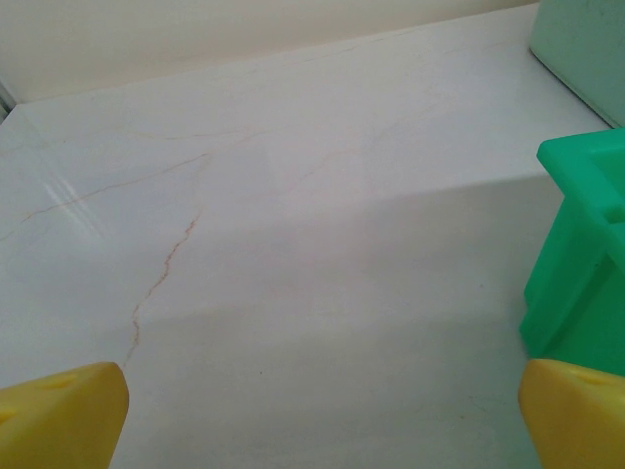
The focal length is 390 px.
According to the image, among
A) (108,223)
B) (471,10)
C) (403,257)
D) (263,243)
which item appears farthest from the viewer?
(471,10)

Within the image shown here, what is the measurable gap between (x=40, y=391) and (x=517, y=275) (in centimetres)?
18.3

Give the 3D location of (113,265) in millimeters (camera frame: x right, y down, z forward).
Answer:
(-114, 18, 224)

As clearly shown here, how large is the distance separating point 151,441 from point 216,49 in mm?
377

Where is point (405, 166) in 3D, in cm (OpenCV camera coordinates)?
(5.8, -4.3, 24.5)

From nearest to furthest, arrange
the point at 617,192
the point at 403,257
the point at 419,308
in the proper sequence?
the point at 617,192 → the point at 419,308 → the point at 403,257

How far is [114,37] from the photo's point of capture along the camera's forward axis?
15.42 inches

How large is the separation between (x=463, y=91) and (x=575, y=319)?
218 mm

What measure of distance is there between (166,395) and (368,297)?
0.325ft

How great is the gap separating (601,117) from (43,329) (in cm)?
34.6

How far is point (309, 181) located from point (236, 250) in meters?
0.07

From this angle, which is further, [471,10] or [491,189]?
[471,10]

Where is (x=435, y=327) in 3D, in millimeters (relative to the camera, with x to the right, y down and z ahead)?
(54, 41, 171)

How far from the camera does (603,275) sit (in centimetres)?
10.8

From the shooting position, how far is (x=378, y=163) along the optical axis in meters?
0.25

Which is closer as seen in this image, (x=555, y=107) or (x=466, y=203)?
(x=466, y=203)

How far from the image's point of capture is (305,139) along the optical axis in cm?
28.0

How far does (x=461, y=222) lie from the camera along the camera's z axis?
20.9 centimetres

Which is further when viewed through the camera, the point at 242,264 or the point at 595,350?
the point at 242,264

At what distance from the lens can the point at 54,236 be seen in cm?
24.9

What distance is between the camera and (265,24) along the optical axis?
39.5 cm

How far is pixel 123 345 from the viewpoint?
188mm

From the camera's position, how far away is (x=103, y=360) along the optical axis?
7.22 inches
